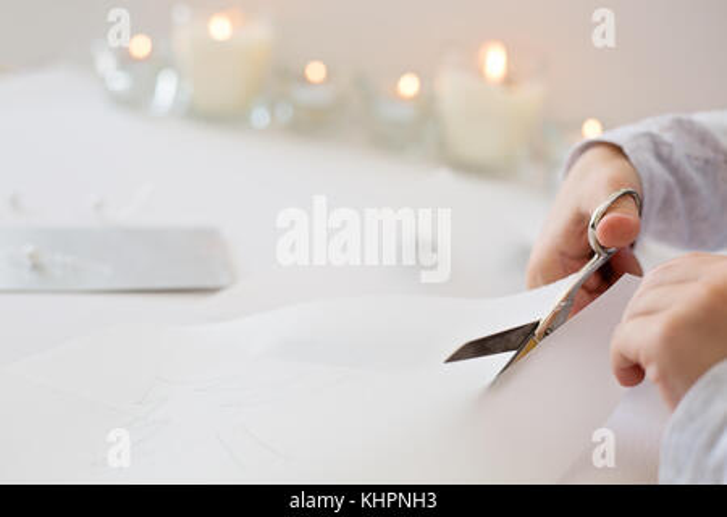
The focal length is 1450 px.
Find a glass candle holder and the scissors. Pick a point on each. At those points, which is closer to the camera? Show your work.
Glass candle holder: pixel (488, 109), depth ≈ 120.1 cm
Scissors: pixel (561, 307), depth ≈ 79.3 cm
Depths: 79.3 < 120.1
Closer: scissors
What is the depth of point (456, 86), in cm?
121.0
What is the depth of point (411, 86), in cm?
125.8
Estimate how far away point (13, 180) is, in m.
1.08
